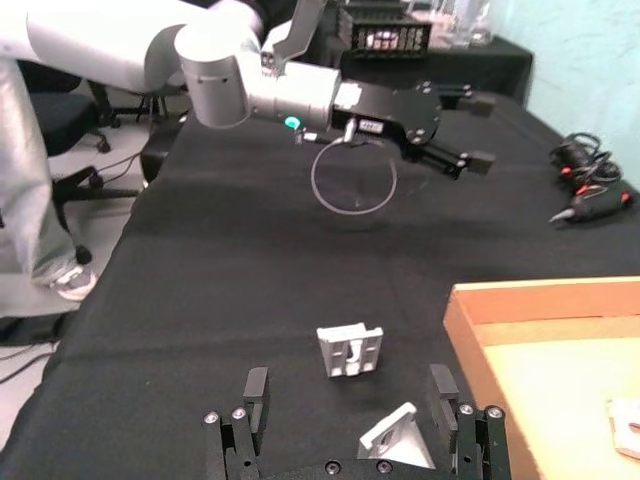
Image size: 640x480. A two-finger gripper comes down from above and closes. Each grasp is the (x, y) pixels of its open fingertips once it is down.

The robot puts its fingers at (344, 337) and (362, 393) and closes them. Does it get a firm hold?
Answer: Yes

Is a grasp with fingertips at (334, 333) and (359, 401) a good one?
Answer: Yes

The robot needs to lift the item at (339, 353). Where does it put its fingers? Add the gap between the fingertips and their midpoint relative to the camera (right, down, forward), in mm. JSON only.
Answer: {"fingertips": [[300, 377], [401, 354]], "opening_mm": 71, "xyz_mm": [23, 83, 263]}

